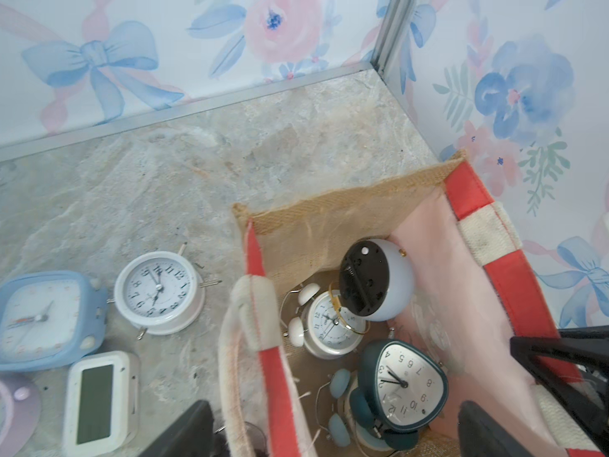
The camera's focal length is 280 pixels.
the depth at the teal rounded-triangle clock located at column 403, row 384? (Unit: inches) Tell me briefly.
Around 11.4 inches.
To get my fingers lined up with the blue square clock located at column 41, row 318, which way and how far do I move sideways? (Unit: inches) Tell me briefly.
From here, 12.0 inches to the left.
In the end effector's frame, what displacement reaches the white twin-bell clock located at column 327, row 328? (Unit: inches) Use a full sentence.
Move 0.7 inches to the left, 5.9 inches down and 8.3 inches forward.
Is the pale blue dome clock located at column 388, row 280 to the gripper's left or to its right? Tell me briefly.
Right, no doubt.
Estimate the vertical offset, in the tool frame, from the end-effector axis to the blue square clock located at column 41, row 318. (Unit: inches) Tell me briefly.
Move the gripper 3.7 inches down.
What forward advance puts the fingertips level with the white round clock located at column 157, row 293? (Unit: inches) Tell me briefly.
Approximately 7.9 inches.
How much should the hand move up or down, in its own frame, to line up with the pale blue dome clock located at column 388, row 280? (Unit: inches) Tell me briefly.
It's 2.6 inches down.
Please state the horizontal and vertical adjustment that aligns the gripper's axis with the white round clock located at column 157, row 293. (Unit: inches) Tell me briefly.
Move 8.2 inches to the left and 3.6 inches down.
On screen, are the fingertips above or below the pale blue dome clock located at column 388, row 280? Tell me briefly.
The fingertips appear below the pale blue dome clock located at column 388, row 280 in the picture.
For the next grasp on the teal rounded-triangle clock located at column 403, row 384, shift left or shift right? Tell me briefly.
My answer: right.
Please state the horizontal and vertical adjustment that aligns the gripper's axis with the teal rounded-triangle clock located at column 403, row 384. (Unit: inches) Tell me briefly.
Go 2.5 inches to the right and 6.1 inches down.
